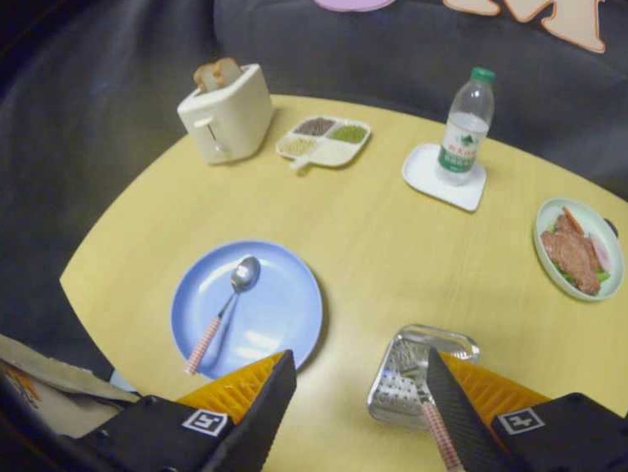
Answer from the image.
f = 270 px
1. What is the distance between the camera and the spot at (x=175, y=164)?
around 0.585 m
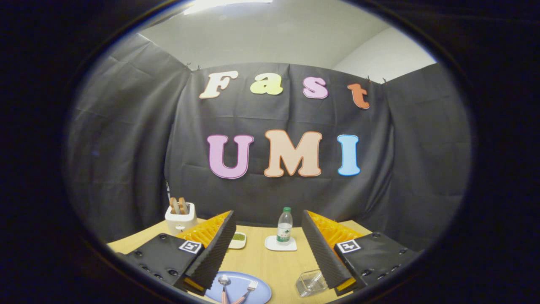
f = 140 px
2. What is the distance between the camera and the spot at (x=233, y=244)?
around 0.471 m
